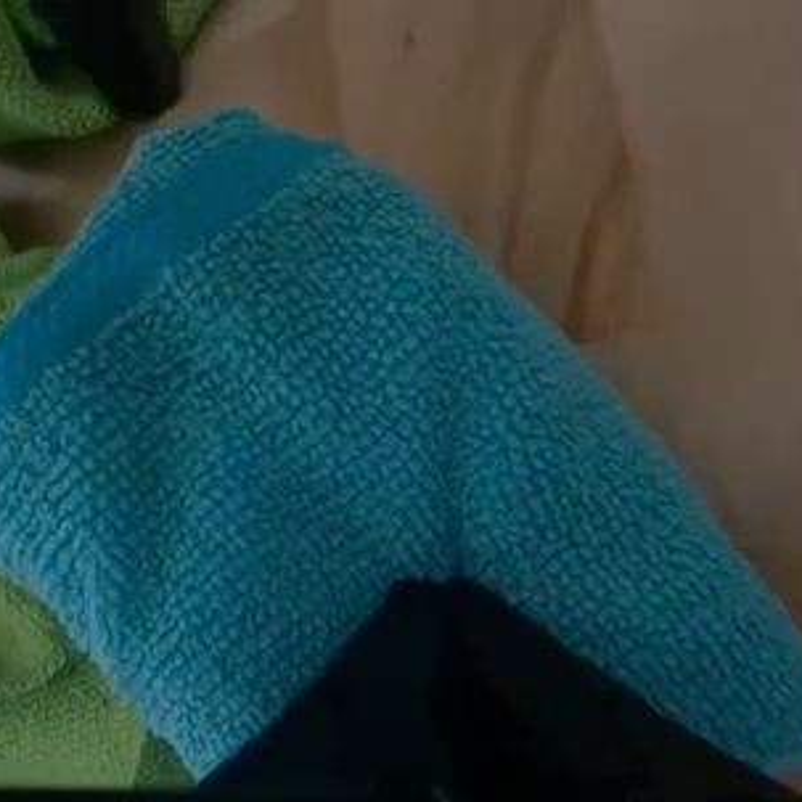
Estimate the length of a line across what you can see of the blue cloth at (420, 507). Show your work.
Real size ≈ 6.9 cm
Endpoints: (178, 747), (577, 353)
Size in the image = sqrt((577 - 178)^2 + (747 - 353)^2) = 561 px
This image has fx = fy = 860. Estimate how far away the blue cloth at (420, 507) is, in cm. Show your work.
Distance from the camera = focal length * real size / size in the image = 860 * 6.9 / 561 = 10.6 cm
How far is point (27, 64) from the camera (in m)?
0.18
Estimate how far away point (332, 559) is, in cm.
10.3
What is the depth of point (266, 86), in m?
0.16
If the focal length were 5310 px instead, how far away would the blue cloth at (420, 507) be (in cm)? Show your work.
Distance from the camera = focal length * real size / size in the image = 5310 * 6.9 / 561 = 65.3 cm
